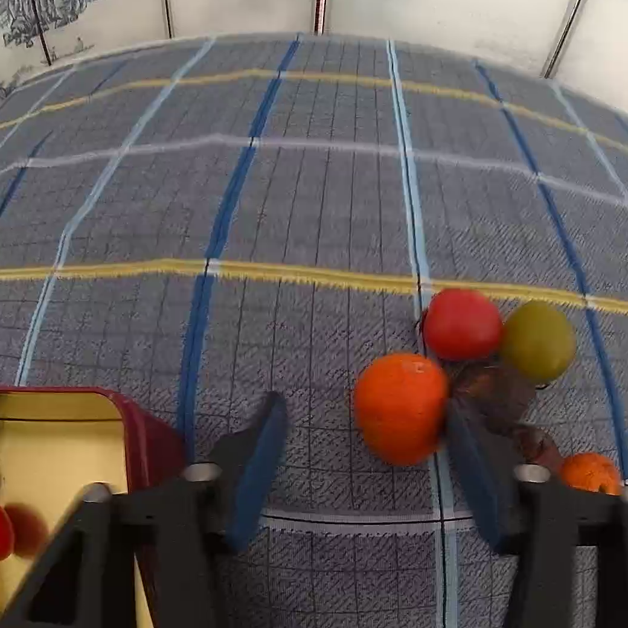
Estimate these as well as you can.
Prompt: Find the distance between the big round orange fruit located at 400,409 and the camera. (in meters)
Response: 0.115 meters

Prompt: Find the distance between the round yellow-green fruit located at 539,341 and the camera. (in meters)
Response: 0.139 meters

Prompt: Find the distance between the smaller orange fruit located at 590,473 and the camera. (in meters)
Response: 0.117 meters

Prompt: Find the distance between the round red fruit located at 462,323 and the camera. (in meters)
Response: 0.145 meters

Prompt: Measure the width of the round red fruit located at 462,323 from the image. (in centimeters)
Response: 3.4 centimeters

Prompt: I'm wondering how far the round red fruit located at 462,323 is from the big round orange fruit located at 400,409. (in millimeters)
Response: 48 millimeters

